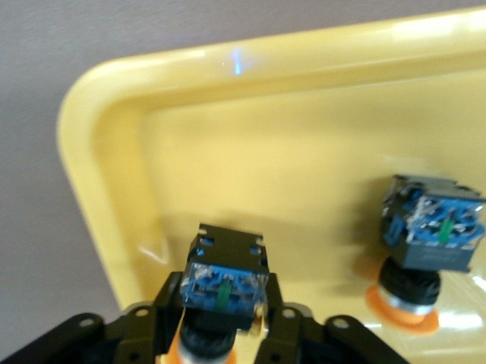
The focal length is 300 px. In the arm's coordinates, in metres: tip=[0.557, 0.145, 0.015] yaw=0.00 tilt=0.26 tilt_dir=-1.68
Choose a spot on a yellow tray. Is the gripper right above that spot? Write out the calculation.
Yellow tray: pixel (277, 136)
Spot straight below the gripper: (225, 290)
Error right in the image ≈ 0.028 m
Error up in the image ≈ 0.083 m
Image right, in the arm's axes = (cos(yaw), sin(yaw)) = (cos(0.00), sin(0.00)) = (1.000, 0.000)
Image up, in the arm's axes = (-sin(yaw), cos(yaw)) = (0.000, 1.000)
Move = error right × image right + error up × image up = 0.028 × (1.000, 0.000) + 0.083 × (0.000, 1.000) = (0.028, 0.083) m
Goal = tip + move = (0.557, 0.145) + (0.028, 0.083) = (0.585, 0.228) m
Length of the move = √(0.028² + 0.083²) = 0.088 m
Lined up (within 0.02 m)? 0.088 ≥ 0.02, so no
